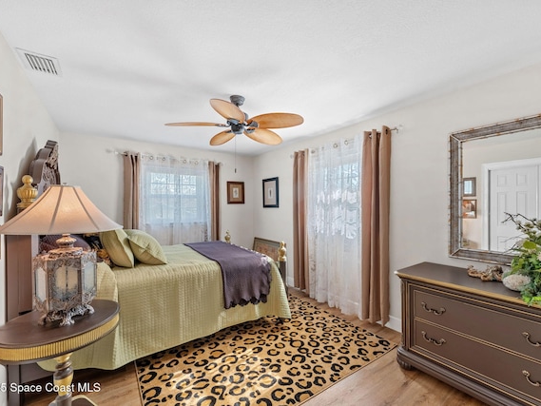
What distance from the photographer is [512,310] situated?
1529 mm

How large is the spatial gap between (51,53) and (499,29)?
285 centimetres

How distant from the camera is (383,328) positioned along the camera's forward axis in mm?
2717

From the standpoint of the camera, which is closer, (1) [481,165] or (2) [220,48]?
(2) [220,48]

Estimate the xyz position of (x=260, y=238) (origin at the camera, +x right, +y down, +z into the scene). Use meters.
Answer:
(-0.20, 0.70, 4.94)

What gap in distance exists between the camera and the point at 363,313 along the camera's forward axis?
9.35ft

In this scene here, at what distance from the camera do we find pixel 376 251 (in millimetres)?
2765

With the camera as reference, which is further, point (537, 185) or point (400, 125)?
point (400, 125)

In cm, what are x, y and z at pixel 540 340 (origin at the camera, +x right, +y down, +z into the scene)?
(161, 82, 144)

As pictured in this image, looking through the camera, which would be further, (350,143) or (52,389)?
(350,143)

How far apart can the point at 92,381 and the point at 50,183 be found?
5.74ft

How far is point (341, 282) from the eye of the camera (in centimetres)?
322

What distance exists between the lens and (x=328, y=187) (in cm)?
338

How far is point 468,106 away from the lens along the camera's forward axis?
84.5 inches

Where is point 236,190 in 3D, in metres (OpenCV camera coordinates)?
(-0.67, -0.25, 4.97)

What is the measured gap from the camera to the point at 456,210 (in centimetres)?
219

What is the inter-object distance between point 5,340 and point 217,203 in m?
3.54

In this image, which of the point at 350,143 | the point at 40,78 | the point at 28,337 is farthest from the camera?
the point at 350,143

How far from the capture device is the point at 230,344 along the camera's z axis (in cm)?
247

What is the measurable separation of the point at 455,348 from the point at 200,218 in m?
3.83

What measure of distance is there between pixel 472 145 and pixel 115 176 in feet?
14.6

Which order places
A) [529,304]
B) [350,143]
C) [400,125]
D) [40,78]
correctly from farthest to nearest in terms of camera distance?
[350,143] > [400,125] > [40,78] > [529,304]

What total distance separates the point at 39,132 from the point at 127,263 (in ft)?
4.88
